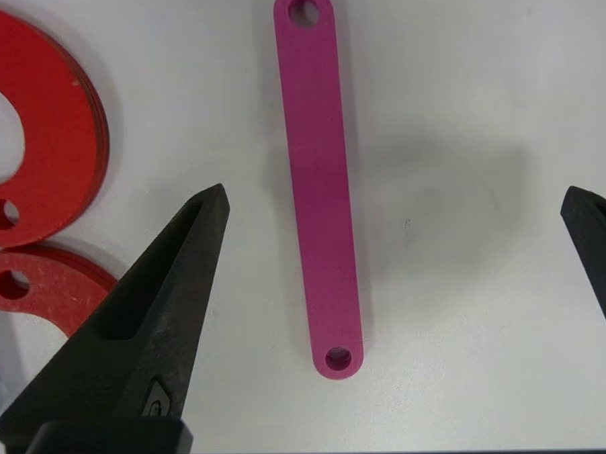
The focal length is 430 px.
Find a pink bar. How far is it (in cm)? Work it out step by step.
Pixel: (318, 184)
Opposite edges: (292, 183), (348, 178)
Size in pixels = √((348 − 292)² + (183 − 178)²) = 56 px
Real size ≈ 1.8 cm
Distance = focal length × real size / size in pixels = 430 × 1.8 / 56 = 13.8 cm
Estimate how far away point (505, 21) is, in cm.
14.2
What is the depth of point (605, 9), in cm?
14.5
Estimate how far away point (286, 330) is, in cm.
15.4
